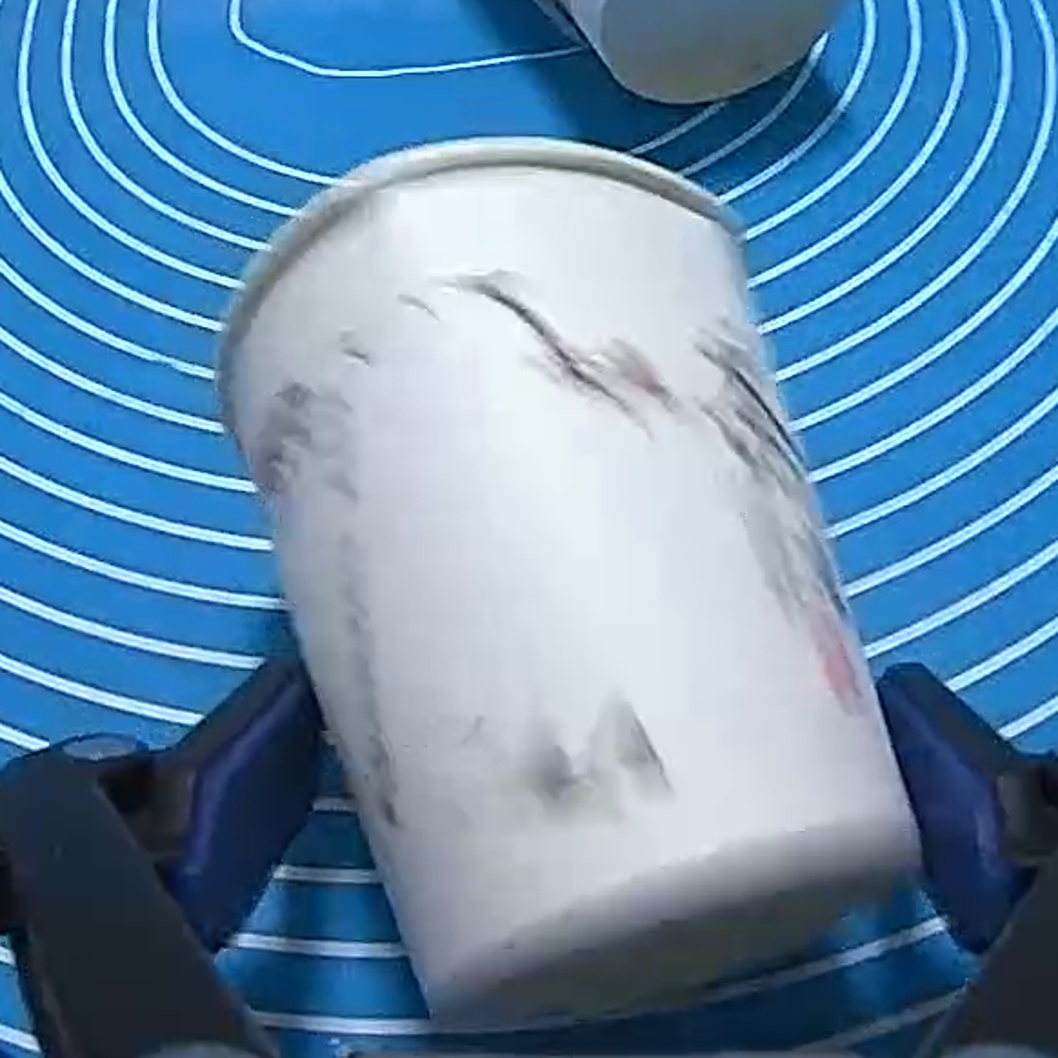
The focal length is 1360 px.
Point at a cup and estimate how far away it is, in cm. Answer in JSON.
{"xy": [495, 393], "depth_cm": 12.6}
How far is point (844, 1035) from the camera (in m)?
0.14
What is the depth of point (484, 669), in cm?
11.5
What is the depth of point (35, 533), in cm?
18.8
